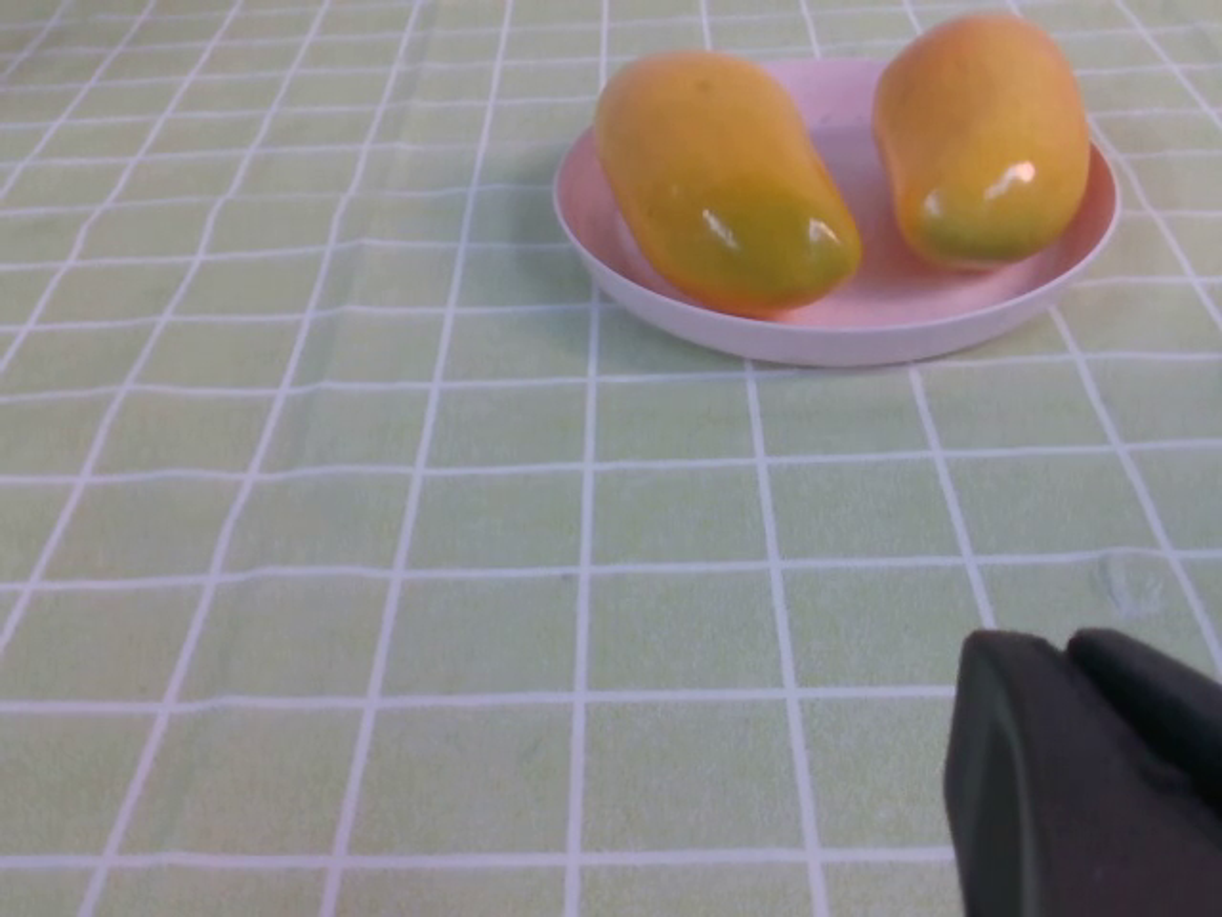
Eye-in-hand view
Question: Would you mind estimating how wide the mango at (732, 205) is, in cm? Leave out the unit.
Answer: 6.2

